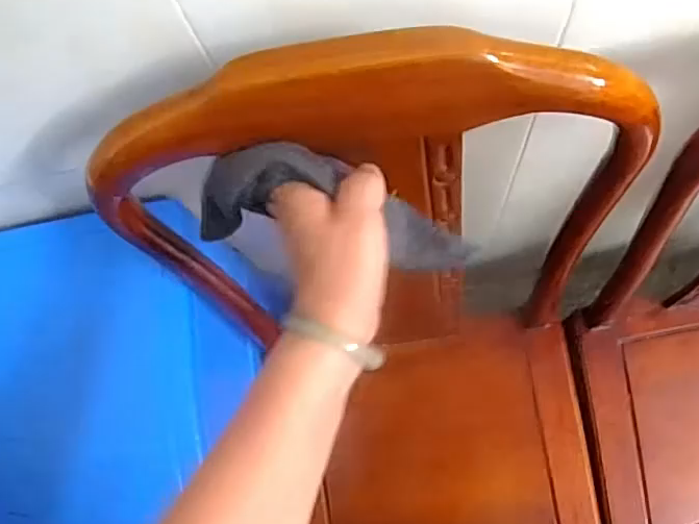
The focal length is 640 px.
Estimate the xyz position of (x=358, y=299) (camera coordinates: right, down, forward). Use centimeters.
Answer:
(0.5, 2.0, 33.6)

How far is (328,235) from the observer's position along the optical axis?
1.110ft

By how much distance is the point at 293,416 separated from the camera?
324 mm

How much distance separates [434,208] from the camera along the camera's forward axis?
50.8 centimetres

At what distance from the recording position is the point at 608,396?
2.598 ft

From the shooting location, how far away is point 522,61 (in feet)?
1.074

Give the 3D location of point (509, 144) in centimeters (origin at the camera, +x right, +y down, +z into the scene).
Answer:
(17.1, -12.9, 67.2)

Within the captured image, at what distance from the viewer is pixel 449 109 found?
14.30 inches

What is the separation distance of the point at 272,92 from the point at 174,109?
5.9 centimetres

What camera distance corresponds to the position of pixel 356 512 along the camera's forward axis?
795mm

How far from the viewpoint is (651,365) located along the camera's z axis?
2.621 feet

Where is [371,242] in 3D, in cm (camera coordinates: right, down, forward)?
(1.2, -1.0, 33.7)

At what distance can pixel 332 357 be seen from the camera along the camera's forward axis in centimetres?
33.3
